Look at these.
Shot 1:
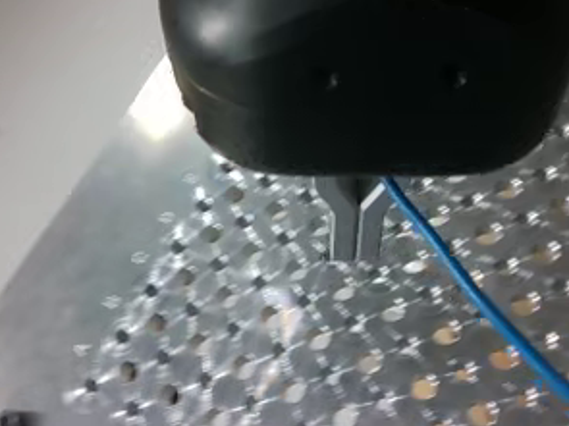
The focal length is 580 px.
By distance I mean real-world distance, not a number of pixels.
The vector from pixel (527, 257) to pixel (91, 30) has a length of 24.4 centimeters.
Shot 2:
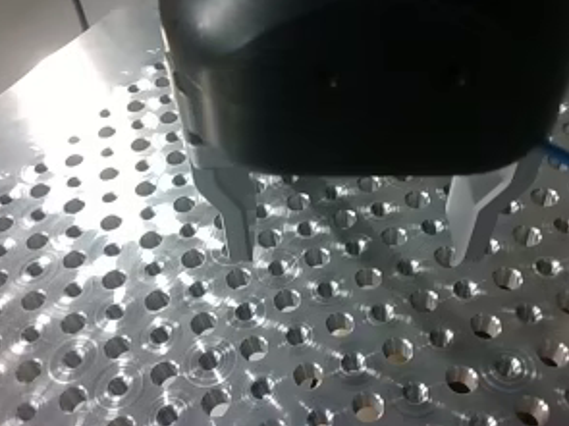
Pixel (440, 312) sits 18.4 centimeters from the camera.
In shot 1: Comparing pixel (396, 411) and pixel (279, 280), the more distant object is pixel (279, 280).
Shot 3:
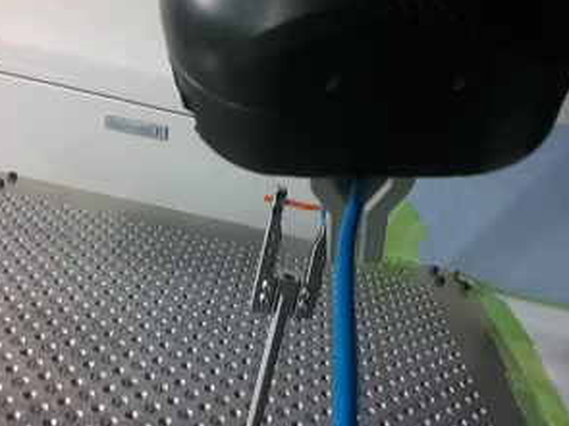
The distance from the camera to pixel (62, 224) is 58.9 centimeters.
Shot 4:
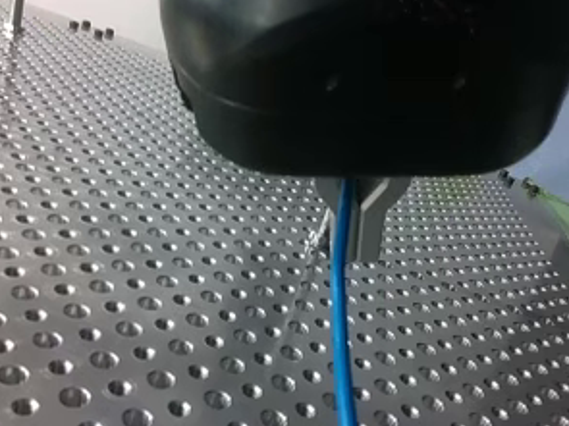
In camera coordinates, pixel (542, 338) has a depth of 31.6 centimeters.
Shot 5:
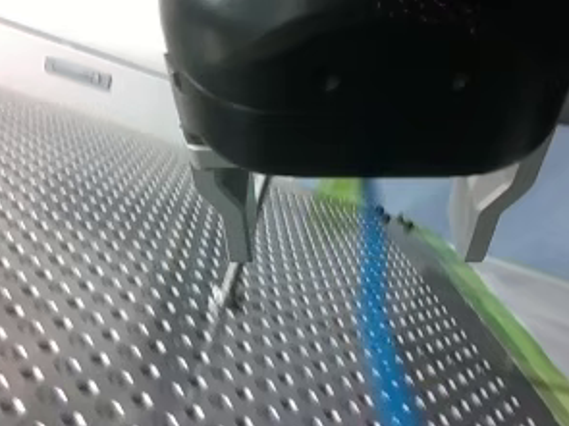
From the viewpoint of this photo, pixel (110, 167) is 51.3 centimeters away.
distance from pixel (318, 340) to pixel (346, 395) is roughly 5.2 centimeters
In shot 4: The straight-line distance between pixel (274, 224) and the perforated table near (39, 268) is 14.4 centimeters.
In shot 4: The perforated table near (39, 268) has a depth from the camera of 23.5 centimeters.
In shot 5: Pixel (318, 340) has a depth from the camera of 32.1 centimeters.
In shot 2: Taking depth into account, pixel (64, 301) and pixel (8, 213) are 5.7 centimeters apart.
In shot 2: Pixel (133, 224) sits 22.9 centimeters from the camera.
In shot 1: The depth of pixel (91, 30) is 31.5 centimeters.
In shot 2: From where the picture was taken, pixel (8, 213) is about 24.2 centimeters away.
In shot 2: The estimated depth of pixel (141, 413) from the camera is 17.6 centimeters.
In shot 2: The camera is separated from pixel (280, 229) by 21.6 centimeters.
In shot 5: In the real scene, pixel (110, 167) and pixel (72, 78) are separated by 66.6 centimeters, point to point.
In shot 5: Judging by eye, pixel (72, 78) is 110.0 centimeters from the camera.
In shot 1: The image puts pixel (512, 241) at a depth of 21.0 centimeters.
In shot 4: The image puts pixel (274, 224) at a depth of 34.6 centimeters.
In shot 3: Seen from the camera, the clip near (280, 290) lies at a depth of 28.2 centimeters.
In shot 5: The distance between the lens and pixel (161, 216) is 43.1 centimeters.
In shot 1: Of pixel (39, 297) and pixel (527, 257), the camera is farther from pixel (39, 297).
